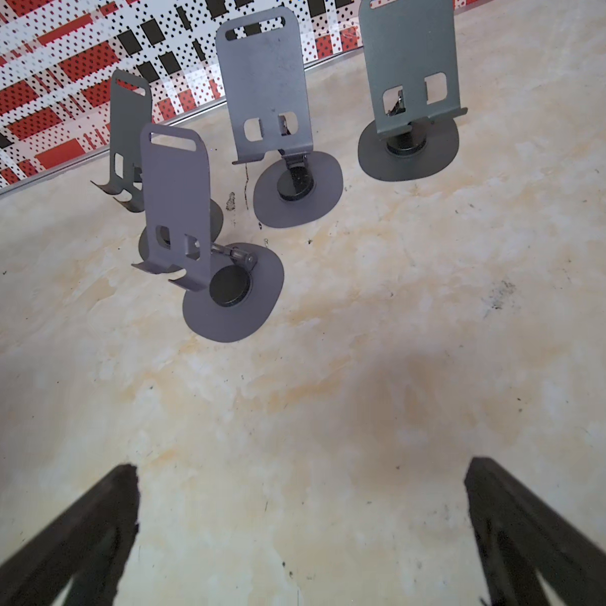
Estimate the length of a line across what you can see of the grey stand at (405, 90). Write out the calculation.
Physical size: about 5.9 cm
Edges: (370, 90), (458, 91)
Size in the image = sqrt((458 - 370)^2 + (91 - 90)^2) = 88 px
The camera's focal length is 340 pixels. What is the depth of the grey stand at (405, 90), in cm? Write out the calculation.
Depth = focal length * physical size / size in the image = 340 * 5.9 / 88 = 22.8 cm
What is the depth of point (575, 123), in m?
0.26
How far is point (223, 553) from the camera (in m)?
0.19
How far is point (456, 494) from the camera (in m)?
0.17
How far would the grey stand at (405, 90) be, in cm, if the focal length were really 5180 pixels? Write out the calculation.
Depth = focal length * physical size / size in the image = 5180 * 5.9 / 88 = 347.3 cm
